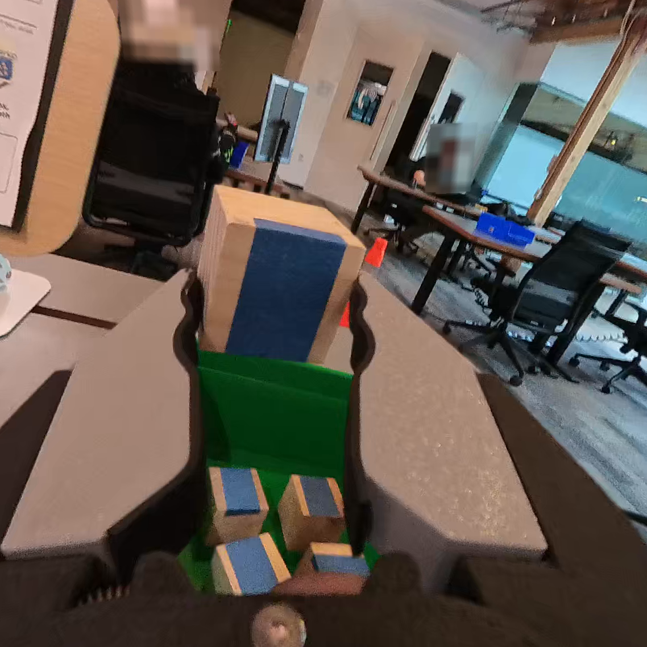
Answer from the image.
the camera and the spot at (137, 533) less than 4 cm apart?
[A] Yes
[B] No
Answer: B
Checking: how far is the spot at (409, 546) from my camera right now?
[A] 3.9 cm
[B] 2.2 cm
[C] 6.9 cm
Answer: C
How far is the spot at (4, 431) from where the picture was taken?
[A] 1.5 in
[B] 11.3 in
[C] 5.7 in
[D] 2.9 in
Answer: D
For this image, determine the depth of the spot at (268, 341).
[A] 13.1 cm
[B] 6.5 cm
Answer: A
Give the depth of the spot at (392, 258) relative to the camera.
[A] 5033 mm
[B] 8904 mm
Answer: A
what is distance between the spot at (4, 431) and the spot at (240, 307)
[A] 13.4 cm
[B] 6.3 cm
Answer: B
